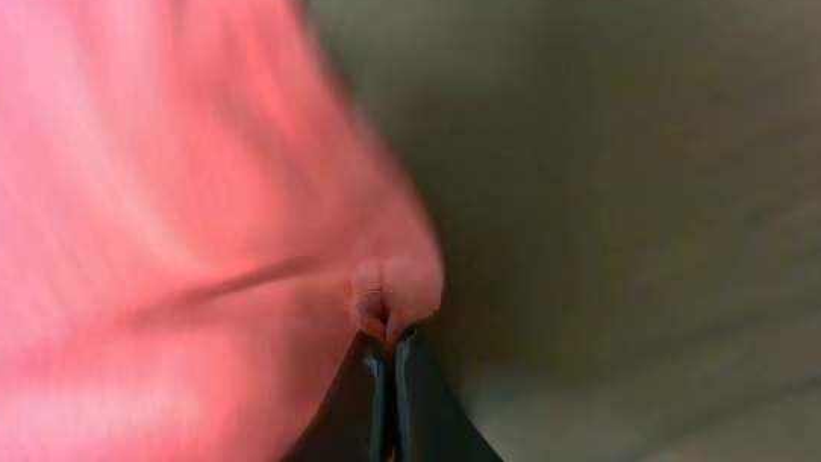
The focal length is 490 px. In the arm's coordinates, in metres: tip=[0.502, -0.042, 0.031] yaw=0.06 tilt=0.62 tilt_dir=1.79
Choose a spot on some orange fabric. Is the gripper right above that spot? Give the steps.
Orange fabric: pixel (168, 229)
Where the gripper would land: (402, 342)
Gap right in the image ≈ -0.069 m
Gap up in the image ≈ 0.030 m
Image right, in the arm's axes = (cos(yaw), sin(yaw)) = (cos(0.06), sin(0.06)) = (0.998, 0.060)
Image up, in the arm's axes = (-sin(yaw), cos(yaw)) = (-0.060, 0.998)
Move = gap right * image right + gap up * image up = -0.069 * (0.998, 0.060) + 0.030 * (-0.060, 0.998) = (-0.071, 0.026) m
Goal = tip + move = (0.502, -0.042) + (-0.071, 0.026) = (0.431, -0.016) m
Distance to move = sqrt((-0.071)^2 + 0.026^2) = 0.076 m
Lined up (within 0.02 m)? 0.076 >= 0.02, so no
